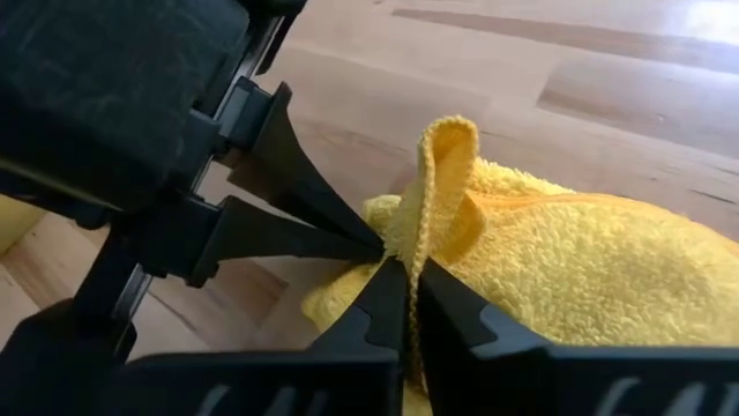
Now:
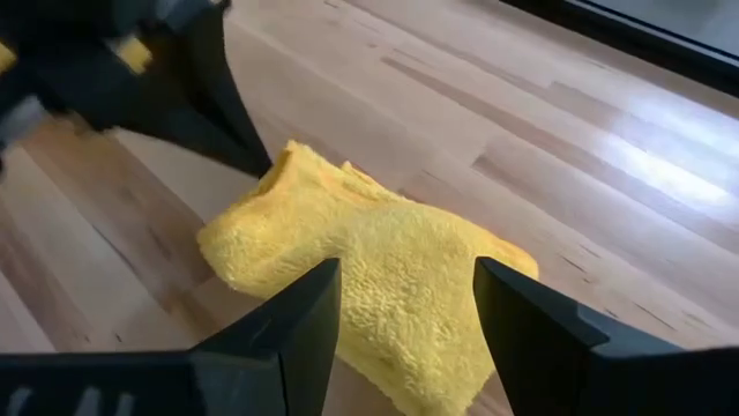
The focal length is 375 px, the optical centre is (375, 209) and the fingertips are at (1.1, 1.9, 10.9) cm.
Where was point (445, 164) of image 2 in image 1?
[500, 115]
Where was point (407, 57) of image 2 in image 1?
[421, 0]
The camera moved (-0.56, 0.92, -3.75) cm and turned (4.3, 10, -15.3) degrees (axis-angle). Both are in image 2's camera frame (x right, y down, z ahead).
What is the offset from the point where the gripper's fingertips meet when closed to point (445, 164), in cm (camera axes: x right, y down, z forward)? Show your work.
Match in image 1: (500, 115)
Lens distortion: small
Corrected for the turn = (500, 115) rotated by (-4.3, -10, 15.3) degrees = (445, 173)
Shift in y = 173 − 164 = 9 px, too small to triangulate
Estimated depth ≈ 24.2 cm
Right of the camera = (x − centre x) × depth / focal length = (445 − 375) × 24.2 / 375 = 4.5 cm
Down from the camera = (y − centre y) × depth / focal length = (164 − 209) × 24.2 / 375 = -2.9 cm
From the fingertips = (right, down, depth) − fingertips = (4.5, -2.9, 24.2) − (1.1, 1.9, 10.9) = (3.4, -4.8, 13.3) cm
Between the fingers? no
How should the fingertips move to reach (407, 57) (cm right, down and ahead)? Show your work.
Match in image 1: (421, 0)
Lens distortion: small
Corrected for the turn = (421, 0) rotated by (-4.3, -10, 15.3) degrees = (403, 48)
Shift in y = 48 − 57 = -9 px, too small to triangulate
Estimated depth ≈ 30.4 cm
Right of the camera = (x − centre x) × depth / focal length = (407 − 375) × 30.4 / 375 = 2.6 cm
Down from the camera = (y − centre y) × depth / focal length = (57 − 209) × 30.4 / 375 = -12.3 cm
From the fingertips = (right, down, depth) − fingertips = (2.6, -12.3, 30.4) − (1.1, 1.9, 10.9) = (1.5, -14.2, 19.5) cm
Between the fingers? no
